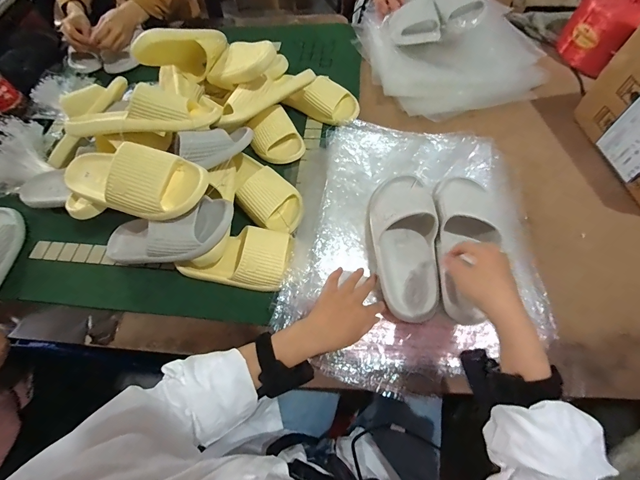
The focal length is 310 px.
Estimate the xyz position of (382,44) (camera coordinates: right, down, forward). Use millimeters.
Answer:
(152, -478, 761)

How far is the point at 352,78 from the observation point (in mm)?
779

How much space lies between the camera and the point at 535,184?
0.61m

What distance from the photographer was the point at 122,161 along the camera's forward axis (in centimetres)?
46.4

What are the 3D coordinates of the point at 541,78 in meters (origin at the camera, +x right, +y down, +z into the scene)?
(0.508, -0.370, 0.715)

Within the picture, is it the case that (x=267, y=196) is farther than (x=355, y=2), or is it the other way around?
(x=355, y=2)

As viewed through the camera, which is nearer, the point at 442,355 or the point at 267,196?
the point at 442,355

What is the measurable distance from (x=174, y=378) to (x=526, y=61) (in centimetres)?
91.5

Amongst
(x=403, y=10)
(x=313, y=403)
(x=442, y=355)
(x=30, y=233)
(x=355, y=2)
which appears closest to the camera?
(x=442, y=355)

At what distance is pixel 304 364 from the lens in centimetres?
44.5

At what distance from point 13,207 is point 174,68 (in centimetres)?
43.8

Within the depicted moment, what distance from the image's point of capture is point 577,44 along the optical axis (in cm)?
72.5

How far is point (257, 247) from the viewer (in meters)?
0.52

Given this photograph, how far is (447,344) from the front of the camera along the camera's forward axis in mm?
473

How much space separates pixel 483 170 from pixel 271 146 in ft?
1.37

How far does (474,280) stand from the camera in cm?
37.5

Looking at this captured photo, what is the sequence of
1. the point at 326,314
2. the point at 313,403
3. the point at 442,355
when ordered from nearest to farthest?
the point at 326,314
the point at 442,355
the point at 313,403

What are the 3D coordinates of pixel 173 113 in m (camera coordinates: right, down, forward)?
(-0.249, -0.214, 0.528)

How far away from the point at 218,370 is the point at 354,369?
21.7 centimetres

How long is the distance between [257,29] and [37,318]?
85.6cm

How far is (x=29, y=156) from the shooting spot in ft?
2.19

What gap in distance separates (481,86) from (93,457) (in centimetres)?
89.5
